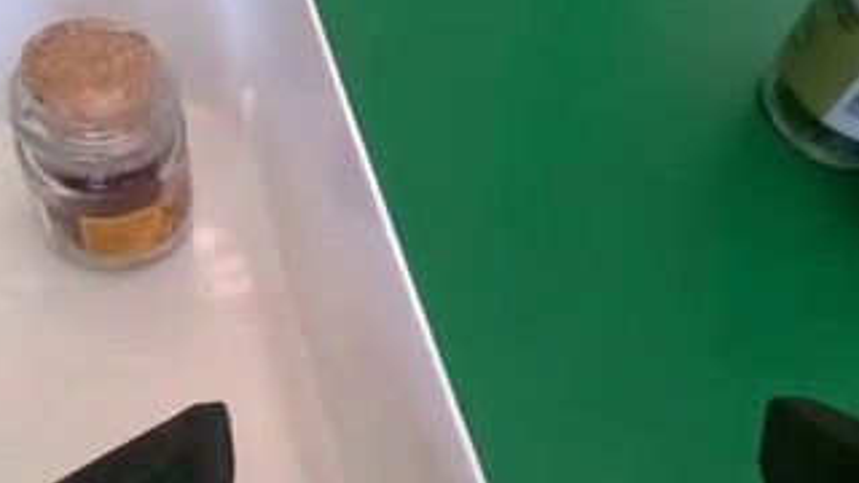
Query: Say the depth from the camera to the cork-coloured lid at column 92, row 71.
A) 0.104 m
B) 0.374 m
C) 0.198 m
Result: C
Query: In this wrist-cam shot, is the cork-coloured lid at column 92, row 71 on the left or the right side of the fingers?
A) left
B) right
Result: A
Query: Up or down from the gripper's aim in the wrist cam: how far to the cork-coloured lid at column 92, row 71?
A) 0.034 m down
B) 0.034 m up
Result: B
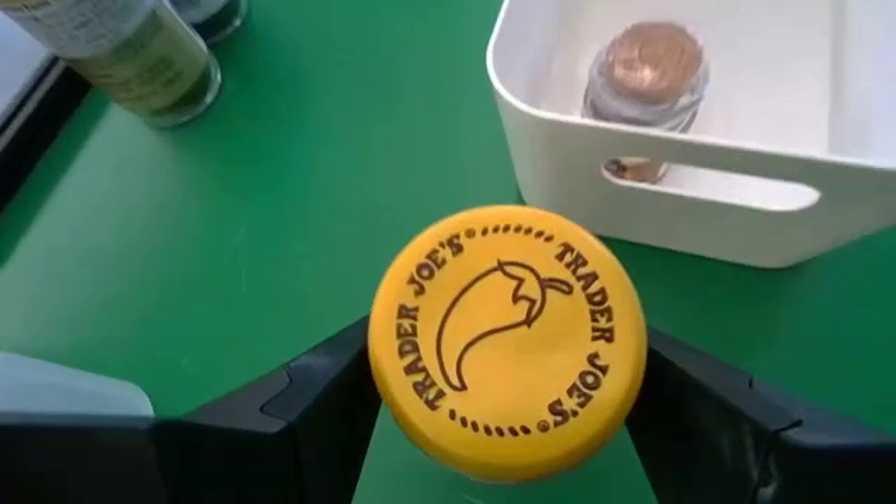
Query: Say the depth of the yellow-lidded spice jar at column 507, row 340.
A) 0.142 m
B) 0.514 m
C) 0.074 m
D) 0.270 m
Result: C
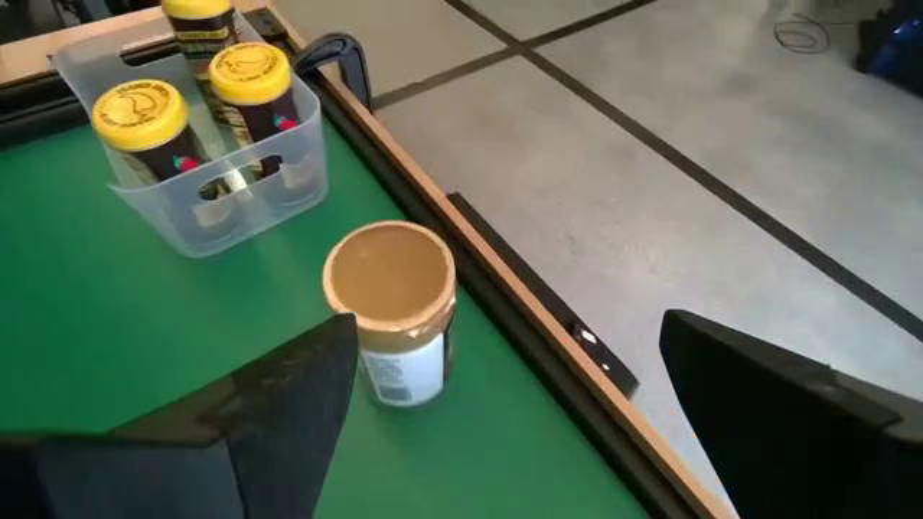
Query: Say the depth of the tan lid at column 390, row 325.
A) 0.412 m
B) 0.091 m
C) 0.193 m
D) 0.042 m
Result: C
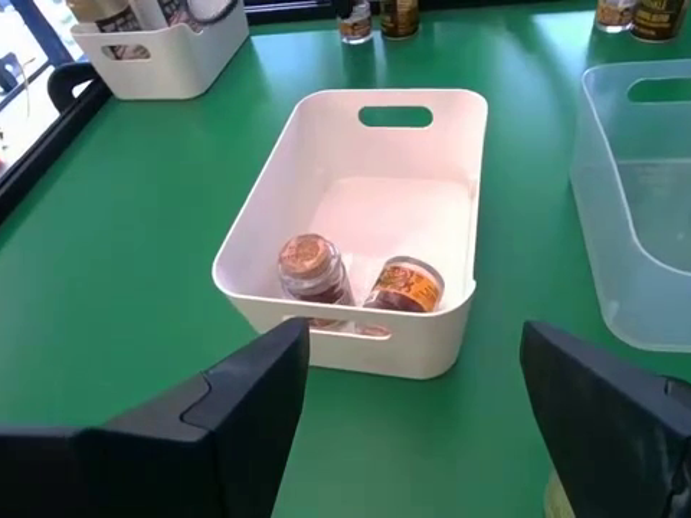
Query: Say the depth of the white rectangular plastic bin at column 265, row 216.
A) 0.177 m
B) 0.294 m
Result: B
